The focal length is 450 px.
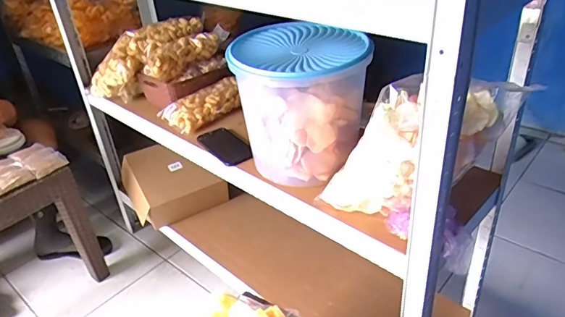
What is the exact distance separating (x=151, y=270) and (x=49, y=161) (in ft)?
1.640

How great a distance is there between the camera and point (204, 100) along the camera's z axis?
1.124m

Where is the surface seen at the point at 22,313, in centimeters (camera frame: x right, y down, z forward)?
(-80.6, 47.9, 137.8)

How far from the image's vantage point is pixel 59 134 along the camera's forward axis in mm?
1854

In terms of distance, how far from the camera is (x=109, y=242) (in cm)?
156.9

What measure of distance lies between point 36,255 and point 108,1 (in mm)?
905

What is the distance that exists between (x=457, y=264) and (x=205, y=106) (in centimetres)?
68.2

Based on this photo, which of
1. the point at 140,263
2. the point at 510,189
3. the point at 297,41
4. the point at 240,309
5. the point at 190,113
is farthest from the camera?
the point at 510,189

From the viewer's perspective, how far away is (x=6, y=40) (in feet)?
5.496

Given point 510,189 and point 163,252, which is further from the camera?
point 510,189

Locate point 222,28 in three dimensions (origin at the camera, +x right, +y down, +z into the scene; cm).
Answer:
(-16.0, -34.4, 117.7)

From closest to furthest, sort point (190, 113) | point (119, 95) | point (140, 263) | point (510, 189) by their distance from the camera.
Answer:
point (190, 113)
point (119, 95)
point (140, 263)
point (510, 189)

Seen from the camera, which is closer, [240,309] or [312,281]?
[240,309]

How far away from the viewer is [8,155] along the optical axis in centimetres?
129.4

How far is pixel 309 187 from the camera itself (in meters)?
0.841

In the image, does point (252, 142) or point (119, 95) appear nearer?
point (252, 142)

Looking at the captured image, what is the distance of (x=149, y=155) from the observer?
1389 millimetres

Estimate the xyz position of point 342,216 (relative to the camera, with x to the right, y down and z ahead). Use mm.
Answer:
(105, 101, 783)

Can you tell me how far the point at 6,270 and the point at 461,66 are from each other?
1.619 m

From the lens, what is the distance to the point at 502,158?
834 mm

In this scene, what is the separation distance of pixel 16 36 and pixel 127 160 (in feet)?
2.449

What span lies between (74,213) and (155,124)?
1.396 feet

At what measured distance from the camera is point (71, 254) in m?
1.564
